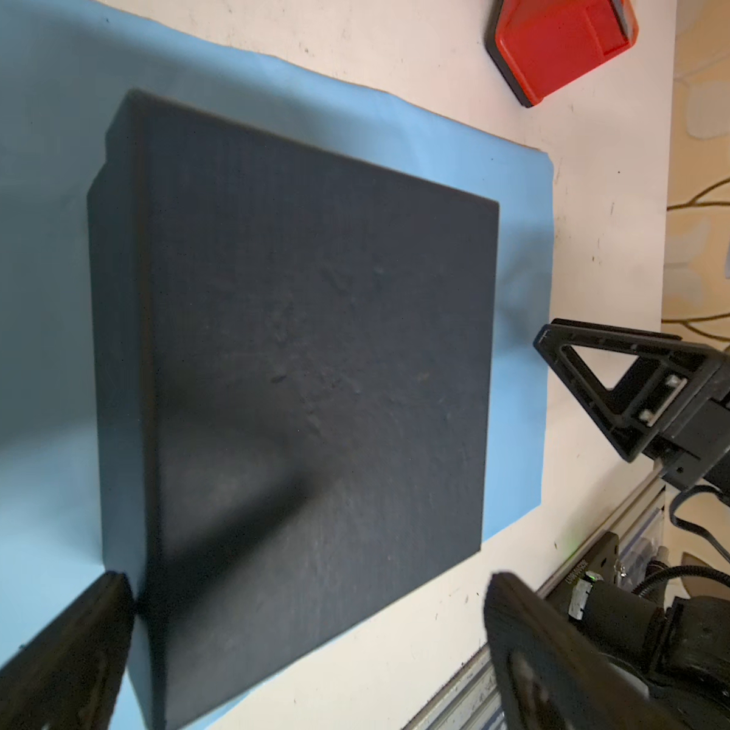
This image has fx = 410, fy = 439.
Q1. Is the red tape dispenser less than 510 mm from where the fingers end? (yes/no)
A1. Yes.

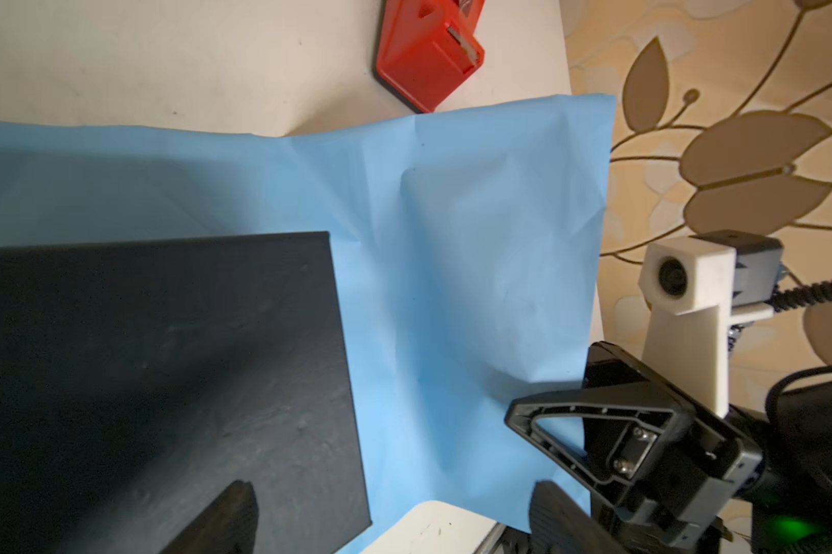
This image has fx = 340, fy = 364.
Q2. Is the red tape dispenser less than 160 mm from where the fingers end? (yes/no)
A2. No.

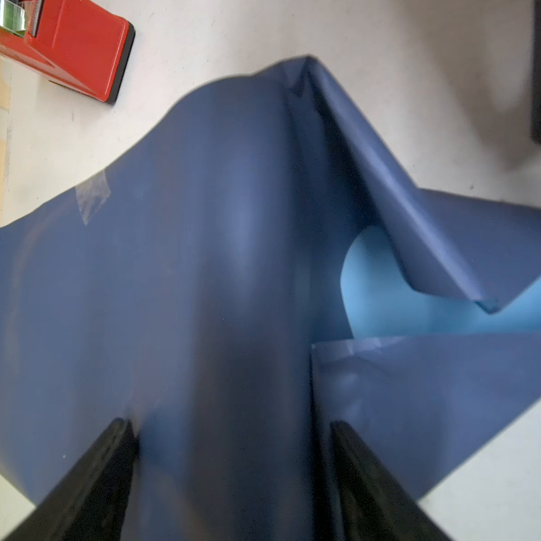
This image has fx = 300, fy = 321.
Q3. Is the red tape dispenser less than 600 mm from where the fingers end? (yes/no)
A3. Yes.

